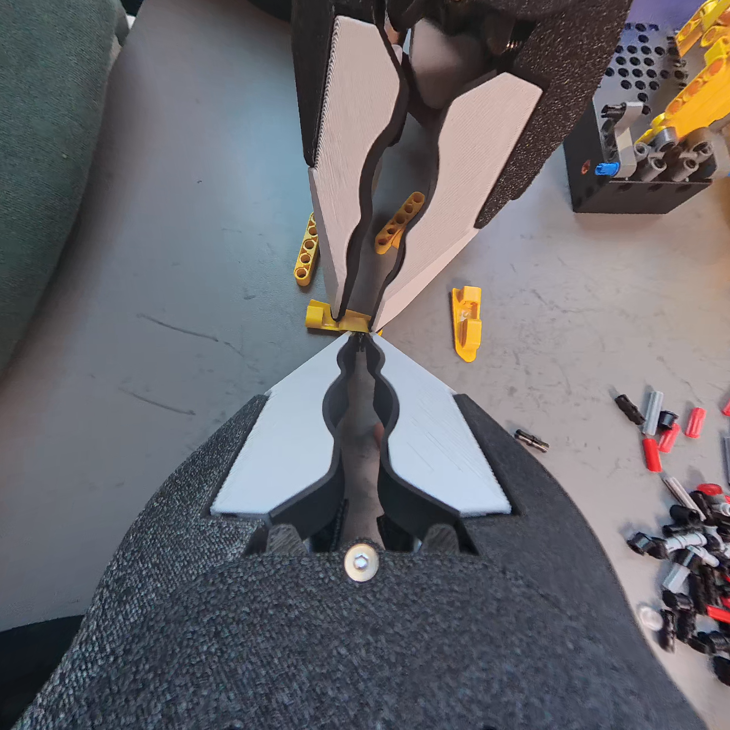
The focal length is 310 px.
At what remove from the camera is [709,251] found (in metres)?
0.179

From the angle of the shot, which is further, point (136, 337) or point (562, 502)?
point (136, 337)

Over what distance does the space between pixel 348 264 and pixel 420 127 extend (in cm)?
11.7

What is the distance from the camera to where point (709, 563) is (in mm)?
145

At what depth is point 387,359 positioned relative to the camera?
0.369ft

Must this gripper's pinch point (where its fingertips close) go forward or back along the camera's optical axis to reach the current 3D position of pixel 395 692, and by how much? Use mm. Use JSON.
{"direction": "back", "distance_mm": 114}

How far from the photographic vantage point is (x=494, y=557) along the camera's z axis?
2.20 inches

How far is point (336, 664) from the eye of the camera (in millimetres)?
41

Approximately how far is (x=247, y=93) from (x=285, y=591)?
0.792 feet

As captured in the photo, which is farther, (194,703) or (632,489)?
(632,489)

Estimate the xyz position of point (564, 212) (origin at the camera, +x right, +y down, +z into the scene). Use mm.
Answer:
(116, -89, 178)

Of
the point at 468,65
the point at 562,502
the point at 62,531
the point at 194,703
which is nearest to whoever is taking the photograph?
the point at 194,703

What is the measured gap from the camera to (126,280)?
0.511ft

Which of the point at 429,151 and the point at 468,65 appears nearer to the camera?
the point at 468,65

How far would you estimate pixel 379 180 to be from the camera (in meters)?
0.175

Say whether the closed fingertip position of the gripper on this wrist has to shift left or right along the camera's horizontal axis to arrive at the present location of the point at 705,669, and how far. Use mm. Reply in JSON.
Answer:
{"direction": "right", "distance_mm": 156}

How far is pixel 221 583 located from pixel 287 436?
0.117 ft

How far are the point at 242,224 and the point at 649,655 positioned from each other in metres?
0.200

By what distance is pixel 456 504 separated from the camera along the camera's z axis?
0.065m

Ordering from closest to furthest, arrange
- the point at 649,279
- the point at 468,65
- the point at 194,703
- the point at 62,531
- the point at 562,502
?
the point at 194,703, the point at 562,502, the point at 468,65, the point at 62,531, the point at 649,279

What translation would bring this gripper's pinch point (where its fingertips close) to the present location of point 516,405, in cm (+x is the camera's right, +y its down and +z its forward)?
(7.8, 3.5, 0.5)

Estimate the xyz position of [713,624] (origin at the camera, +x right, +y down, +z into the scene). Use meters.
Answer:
(0.163, 0.122, 0.144)

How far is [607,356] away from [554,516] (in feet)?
0.463

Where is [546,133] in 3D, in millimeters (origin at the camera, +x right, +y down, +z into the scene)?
(57, -73, 96)

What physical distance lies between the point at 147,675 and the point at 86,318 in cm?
16.9

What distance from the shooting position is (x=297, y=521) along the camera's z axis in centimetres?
6.7

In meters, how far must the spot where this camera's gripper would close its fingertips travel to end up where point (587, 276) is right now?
0.131
